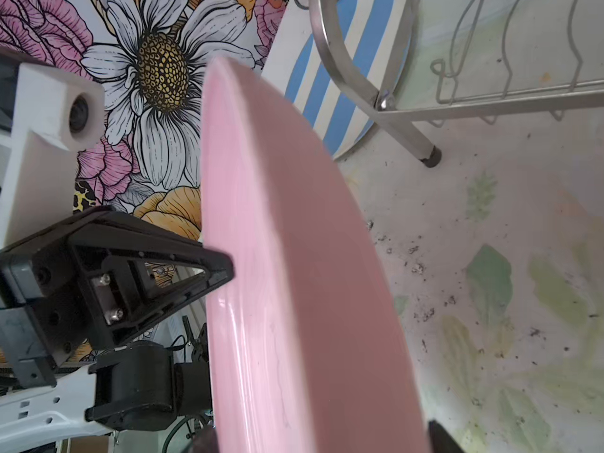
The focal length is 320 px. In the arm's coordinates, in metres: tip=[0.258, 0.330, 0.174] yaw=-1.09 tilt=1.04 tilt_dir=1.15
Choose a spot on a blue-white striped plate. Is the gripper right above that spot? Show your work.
Blue-white striped plate: at (372, 6)
Spot straight below the gripper: (508, 395)
Error right in the picture ≈ -0.081 m
Error up in the picture ≈ 0.362 m
Picture right, in the arm's axes = (cos(yaw), sin(yaw)) = (cos(-1.09), sin(-1.09)) = (0.462, -0.887)
Picture up, in the arm's axes = (-sin(yaw), cos(yaw)) = (0.887, 0.462)
Move = error right × picture right + error up × picture up = -0.081 × (0.462, -0.887) + 0.362 × (0.887, 0.462) = (0.284, 0.239) m
Target = tip + move = (0.258, 0.330) + (0.284, 0.239) = (0.542, 0.569) m
Length of the move = √(0.284² + 0.239²) = 0.371 m
Lined up (within 0.02 m)? 0.371 ≥ 0.02, so no
